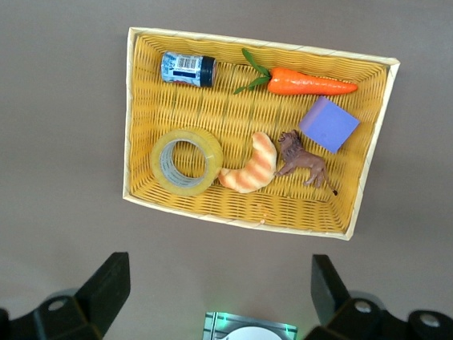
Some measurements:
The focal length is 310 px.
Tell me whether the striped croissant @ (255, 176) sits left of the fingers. No
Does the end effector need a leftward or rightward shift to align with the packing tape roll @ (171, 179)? Left, I think.
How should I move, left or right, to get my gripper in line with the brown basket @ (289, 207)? Going by the photo, right.
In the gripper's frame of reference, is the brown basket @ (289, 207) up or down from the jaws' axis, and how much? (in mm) You'd move 85 millimetres down.
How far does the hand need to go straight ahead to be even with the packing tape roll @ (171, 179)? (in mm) Something like 357 millimetres.
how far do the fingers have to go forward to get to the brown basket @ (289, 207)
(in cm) Roughly 36.8 centimetres.
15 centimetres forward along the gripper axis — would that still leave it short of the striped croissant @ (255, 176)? Yes
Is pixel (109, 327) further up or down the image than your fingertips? Pixel (109, 327) is further down in the image.
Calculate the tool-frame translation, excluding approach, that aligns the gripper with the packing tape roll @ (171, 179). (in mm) Go 107 millimetres left and 33 millimetres down.
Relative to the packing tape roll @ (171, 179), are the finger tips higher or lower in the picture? The finger tips are lower in the picture.
